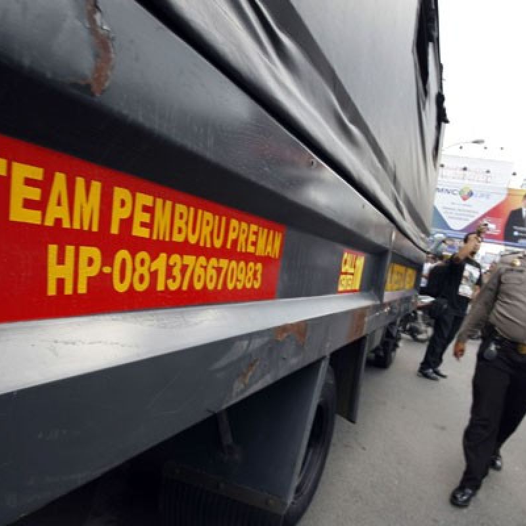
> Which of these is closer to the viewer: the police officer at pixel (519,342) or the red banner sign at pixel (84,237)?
The red banner sign.
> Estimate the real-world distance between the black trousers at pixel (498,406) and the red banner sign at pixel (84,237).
About 253.7cm.
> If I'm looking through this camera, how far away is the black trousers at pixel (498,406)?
About 288.7cm.
